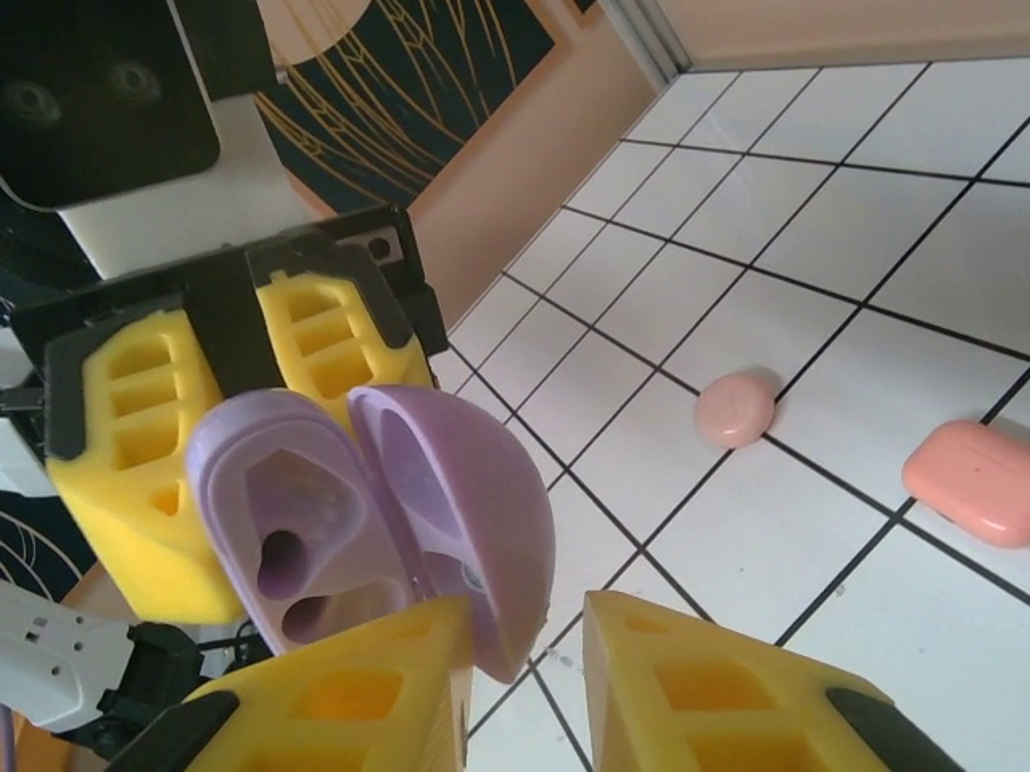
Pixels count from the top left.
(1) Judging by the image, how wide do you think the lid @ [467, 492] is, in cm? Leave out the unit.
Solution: 2.0
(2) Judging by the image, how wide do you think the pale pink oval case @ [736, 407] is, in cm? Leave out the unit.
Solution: 4.7
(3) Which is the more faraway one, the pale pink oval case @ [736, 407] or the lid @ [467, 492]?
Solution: pale pink oval case
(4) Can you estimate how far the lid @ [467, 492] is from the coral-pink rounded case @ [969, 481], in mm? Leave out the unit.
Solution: 282
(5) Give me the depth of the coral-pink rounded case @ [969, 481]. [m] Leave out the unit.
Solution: 0.272
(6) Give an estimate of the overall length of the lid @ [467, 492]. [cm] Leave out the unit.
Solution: 4.0
